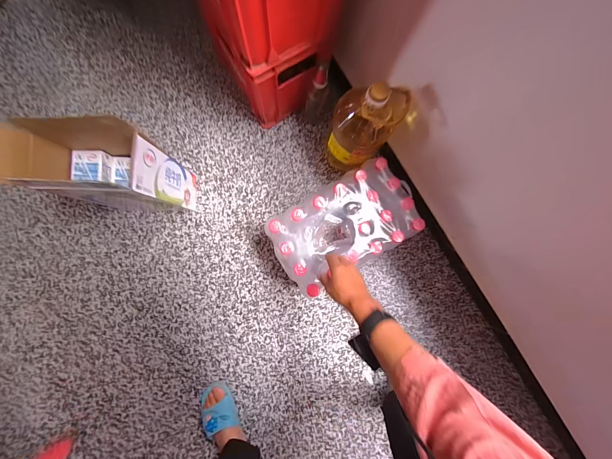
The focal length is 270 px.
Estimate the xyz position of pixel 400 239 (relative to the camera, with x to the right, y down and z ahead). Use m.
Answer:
(0.230, 0.025, 0.665)

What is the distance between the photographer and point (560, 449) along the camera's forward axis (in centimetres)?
83.5

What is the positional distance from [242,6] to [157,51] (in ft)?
2.02

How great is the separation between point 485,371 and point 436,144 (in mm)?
729

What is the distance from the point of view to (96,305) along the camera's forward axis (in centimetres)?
85.0

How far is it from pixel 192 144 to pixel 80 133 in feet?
1.03

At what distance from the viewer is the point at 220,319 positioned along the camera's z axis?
85.8 centimetres

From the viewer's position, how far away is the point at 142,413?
0.83 meters

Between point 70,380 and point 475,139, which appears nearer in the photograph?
point 475,139

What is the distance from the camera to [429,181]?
30.13 inches

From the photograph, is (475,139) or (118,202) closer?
(475,139)

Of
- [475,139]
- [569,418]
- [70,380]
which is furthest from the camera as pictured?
[70,380]

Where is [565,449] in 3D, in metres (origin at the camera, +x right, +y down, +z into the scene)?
(0.789, 0.671, 0.831)

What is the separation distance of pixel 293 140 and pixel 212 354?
0.73 meters

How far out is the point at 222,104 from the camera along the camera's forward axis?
2.919 ft

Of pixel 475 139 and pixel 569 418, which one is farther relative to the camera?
pixel 569 418

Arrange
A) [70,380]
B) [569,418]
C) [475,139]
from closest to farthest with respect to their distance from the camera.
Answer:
1. [475,139]
2. [569,418]
3. [70,380]

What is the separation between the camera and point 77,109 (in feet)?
2.86

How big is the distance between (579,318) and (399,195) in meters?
0.47

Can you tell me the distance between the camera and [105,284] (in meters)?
0.85

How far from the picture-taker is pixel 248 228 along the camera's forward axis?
34.48 inches

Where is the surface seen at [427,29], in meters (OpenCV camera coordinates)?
(0.234, -0.385, 0.525)

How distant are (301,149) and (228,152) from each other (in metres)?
0.24
